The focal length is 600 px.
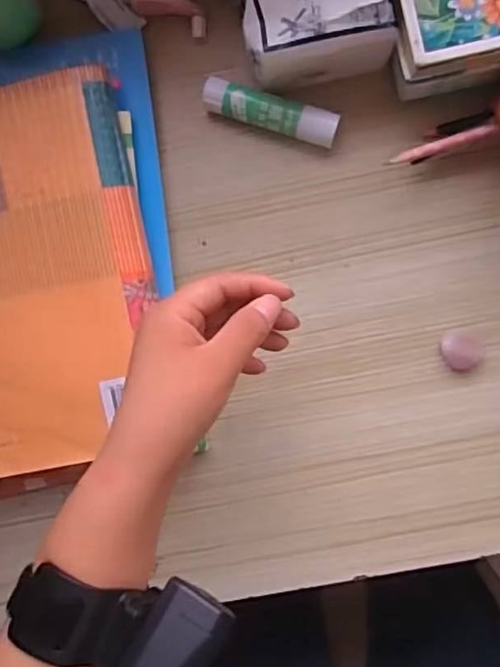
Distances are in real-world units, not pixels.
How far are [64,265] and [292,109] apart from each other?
189 mm

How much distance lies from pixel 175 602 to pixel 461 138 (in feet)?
1.074

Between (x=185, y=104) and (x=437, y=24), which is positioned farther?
(x=185, y=104)

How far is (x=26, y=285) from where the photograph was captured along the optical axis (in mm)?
419

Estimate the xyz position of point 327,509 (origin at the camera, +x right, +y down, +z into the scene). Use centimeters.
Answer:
(5.7, 12.8, 44.5)

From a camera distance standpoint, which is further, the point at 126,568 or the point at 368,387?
the point at 368,387

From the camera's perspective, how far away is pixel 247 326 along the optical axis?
30.9 centimetres

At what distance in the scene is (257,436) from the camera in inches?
17.46

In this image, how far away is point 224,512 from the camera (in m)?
0.447

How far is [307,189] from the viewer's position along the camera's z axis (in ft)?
1.401

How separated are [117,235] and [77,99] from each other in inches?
3.73

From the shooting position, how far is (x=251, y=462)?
44.4cm

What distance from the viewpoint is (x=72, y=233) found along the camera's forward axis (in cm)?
41.0

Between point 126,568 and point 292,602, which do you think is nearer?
point 126,568

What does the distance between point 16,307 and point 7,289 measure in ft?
0.046

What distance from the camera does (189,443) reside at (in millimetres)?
293

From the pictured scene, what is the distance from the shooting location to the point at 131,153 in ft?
1.378

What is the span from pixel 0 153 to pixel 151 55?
13.0 centimetres

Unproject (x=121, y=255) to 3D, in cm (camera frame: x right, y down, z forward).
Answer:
(-8.6, -5.3, 40.6)

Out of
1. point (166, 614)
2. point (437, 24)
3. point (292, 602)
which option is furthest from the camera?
point (292, 602)

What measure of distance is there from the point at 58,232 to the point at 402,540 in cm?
32.9

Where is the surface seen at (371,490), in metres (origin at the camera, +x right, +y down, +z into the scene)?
(0.089, 0.114, 0.442)

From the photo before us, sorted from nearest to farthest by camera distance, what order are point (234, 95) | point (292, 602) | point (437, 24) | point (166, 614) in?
point (166, 614) → point (437, 24) → point (234, 95) → point (292, 602)
